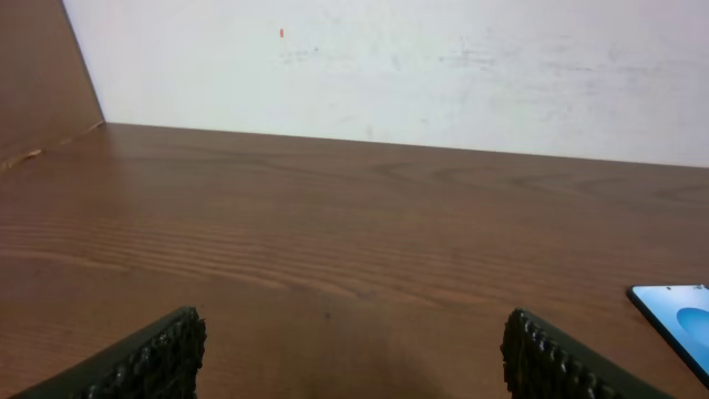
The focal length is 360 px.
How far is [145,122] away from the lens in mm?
646

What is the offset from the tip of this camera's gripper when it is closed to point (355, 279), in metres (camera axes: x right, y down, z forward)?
(-0.001, 0.041, 0.240)

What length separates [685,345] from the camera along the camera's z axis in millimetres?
276

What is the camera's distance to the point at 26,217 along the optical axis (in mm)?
400

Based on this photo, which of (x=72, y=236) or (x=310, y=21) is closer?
(x=72, y=236)

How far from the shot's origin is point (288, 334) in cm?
28.3

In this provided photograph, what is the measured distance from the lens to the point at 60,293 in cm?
31.0

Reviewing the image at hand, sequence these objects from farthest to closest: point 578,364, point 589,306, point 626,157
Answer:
point 626,157 → point 589,306 → point 578,364

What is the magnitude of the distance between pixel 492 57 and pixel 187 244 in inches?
18.85

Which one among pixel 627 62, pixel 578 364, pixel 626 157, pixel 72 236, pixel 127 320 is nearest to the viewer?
pixel 578 364

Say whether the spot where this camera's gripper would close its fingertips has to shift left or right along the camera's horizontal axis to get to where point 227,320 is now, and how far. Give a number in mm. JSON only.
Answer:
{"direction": "left", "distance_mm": 104}

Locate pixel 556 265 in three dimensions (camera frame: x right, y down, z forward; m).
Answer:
(0.201, 0.066, 0.362)

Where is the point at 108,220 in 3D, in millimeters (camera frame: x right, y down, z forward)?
(-282, 23, 403)

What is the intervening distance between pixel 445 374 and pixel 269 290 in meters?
0.16

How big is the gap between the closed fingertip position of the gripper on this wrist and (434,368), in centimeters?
19.8

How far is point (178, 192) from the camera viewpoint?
1.499ft

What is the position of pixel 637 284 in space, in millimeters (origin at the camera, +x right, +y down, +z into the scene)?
(269, 81, 342)

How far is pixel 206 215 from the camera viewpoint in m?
0.42

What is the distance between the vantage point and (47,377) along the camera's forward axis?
0.25m

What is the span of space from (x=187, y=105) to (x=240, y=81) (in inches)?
4.43

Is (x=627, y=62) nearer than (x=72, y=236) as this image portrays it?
No

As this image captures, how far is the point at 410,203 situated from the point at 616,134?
37.5 cm

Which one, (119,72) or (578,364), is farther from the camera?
(119,72)

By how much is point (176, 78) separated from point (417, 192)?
1.456 ft

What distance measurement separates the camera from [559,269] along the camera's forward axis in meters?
0.36

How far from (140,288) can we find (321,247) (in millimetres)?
169

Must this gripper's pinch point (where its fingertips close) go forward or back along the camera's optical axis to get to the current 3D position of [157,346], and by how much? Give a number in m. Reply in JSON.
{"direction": "back", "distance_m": 0.021}
